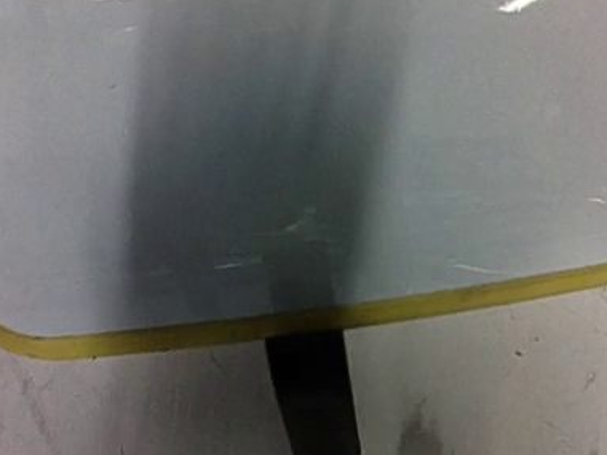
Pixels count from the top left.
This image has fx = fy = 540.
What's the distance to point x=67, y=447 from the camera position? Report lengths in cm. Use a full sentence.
Looking through the camera, point x=67, y=447 is about 11.4 cm away.

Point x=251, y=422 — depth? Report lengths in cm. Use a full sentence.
The camera is separated from point x=251, y=422 by 11.7 cm.

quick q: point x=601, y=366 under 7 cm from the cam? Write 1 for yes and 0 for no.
0

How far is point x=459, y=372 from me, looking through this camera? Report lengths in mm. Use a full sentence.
Point x=459, y=372 appears at a camera distance of 120 mm.

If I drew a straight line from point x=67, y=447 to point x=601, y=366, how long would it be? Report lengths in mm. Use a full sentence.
Going straight from point x=67, y=447 to point x=601, y=366 covers 132 mm.

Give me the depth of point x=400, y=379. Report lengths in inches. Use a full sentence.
Point x=400, y=379 sits 4.7 in from the camera.

